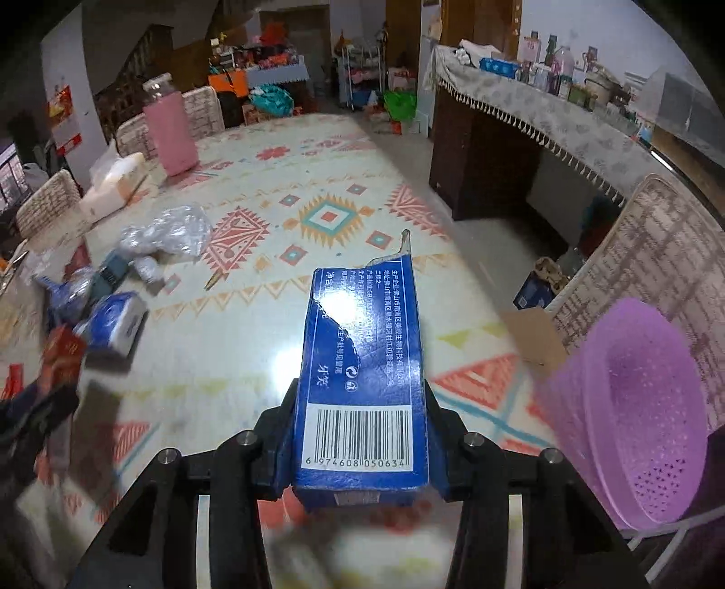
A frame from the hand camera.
[request] Is the spot at pixel (402,409) less than 20 centimeters from the camera?
[reply] yes
[request] the camera and the spot at pixel (295,205) less than 50 centimeters apart?
[reply] yes
[request] Estimate how far from the lens the spot at pixel (407,89) is.
[reply] around 239.2 centimeters
[request] Work out how far the spot at pixel (295,205) is from the spot at pixel (402,409).
[reply] around 23.9 centimeters
[request] Measure how much further back the spot at pixel (427,96) is relative to the spot at pixel (444,123).
[reply] around 87.6 centimeters
